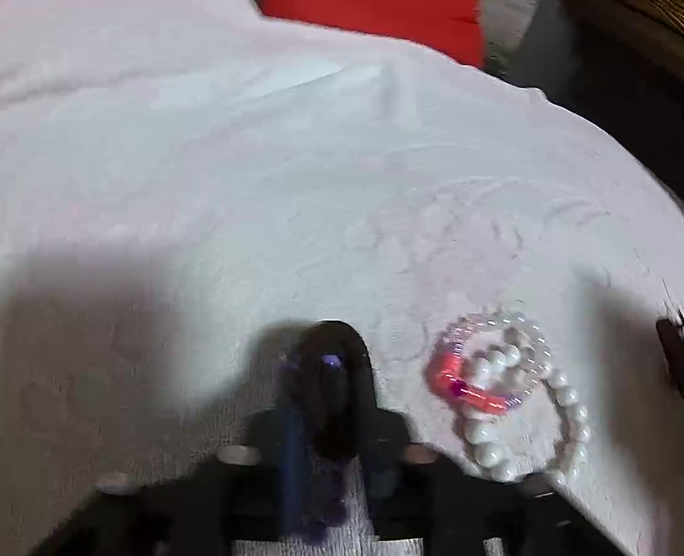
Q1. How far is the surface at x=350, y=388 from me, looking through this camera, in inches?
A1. 4.2 in

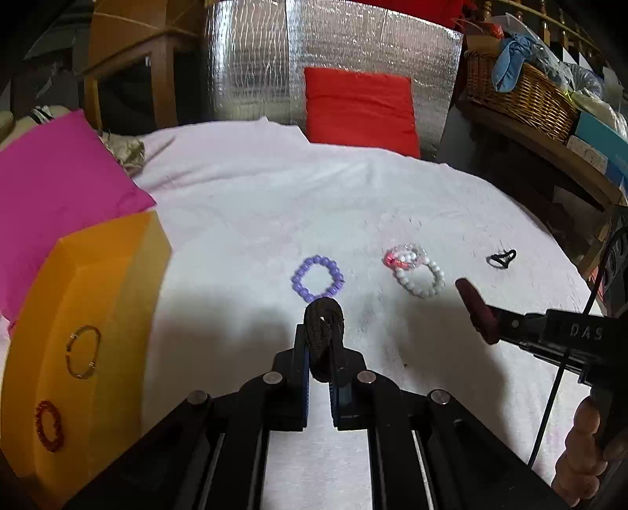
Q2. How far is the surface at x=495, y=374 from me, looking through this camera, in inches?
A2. 6.8 in

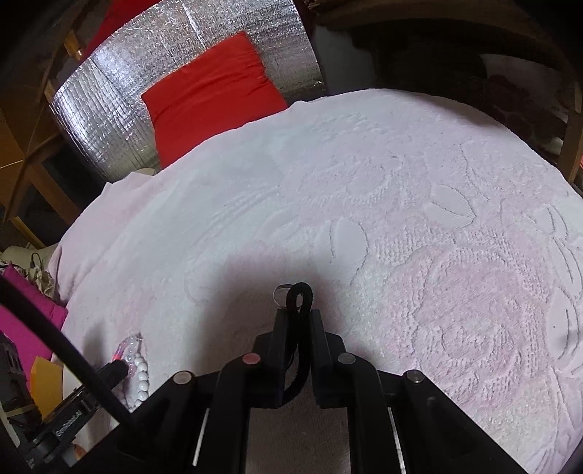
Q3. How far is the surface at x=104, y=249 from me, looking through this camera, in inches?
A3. 13.9 in

